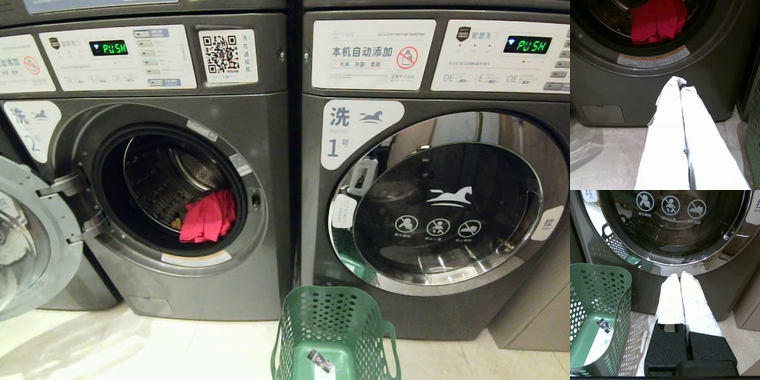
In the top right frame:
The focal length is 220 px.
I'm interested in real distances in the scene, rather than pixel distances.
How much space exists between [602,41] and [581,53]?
0.264 ft

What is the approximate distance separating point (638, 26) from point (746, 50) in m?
0.37

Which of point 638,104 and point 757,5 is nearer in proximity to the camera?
point 757,5

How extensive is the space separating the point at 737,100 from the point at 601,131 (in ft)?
2.05

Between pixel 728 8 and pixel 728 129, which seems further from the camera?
pixel 728 129

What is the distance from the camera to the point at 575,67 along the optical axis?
725 millimetres

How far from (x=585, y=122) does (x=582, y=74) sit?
10.66 inches

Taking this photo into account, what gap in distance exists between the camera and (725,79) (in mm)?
781

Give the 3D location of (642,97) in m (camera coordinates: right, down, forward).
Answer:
(-0.086, 0.011, 0.821)

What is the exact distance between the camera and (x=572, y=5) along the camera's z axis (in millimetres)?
618

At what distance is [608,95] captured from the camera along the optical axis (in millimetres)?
812

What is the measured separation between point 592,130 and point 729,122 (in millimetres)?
603

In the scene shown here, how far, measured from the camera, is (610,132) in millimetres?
942

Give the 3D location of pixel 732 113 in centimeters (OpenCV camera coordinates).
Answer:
(29.3, 8.0, 95.9)

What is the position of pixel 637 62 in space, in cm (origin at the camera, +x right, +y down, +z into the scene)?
(-9.4, -10.9, 74.7)

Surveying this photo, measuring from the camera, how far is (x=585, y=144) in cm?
90.2

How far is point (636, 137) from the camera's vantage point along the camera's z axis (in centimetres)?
91.8

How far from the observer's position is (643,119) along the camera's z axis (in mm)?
908

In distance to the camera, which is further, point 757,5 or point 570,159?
point 570,159

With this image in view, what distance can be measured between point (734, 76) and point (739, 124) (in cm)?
27.2

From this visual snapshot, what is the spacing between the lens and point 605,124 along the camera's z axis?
0.93 metres
